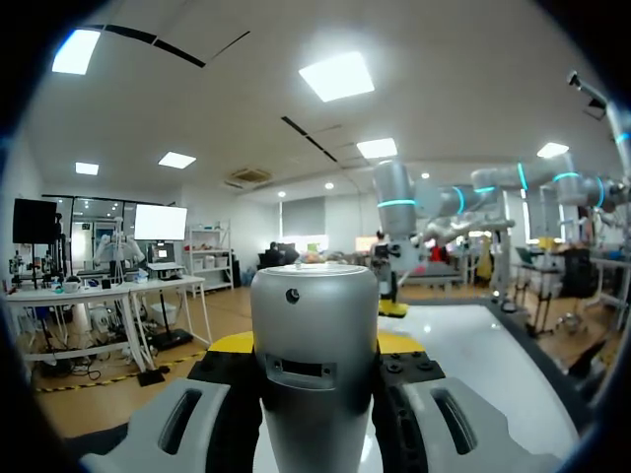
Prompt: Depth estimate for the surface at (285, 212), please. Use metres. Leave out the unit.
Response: 6.025

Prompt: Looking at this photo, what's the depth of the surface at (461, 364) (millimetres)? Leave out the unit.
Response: 310

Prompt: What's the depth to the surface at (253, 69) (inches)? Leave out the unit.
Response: 54.1

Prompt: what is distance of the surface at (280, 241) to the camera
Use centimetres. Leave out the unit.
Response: 612.5

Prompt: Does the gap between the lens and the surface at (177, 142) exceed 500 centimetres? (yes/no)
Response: No

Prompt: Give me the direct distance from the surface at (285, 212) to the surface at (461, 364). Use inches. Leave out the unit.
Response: 235.5

